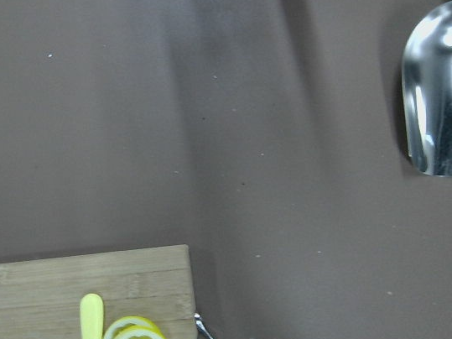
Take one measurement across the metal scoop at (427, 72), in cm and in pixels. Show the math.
Actual size ~ 13.6 cm
Edges: (427, 15), (427, 174)
Apparent size = 174 - 15 = 159 px
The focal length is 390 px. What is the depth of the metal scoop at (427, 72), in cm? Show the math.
Distance = focal length * actual size / apparent size = 390 * 13.6 / 159 = 33.4 cm
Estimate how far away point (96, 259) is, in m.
0.371
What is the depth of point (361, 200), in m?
0.357
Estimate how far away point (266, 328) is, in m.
0.356
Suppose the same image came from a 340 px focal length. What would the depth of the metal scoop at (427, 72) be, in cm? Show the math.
Distance = focal length * actual size / apparent size = 340 * 13.6 / 159 = 29.1 cm
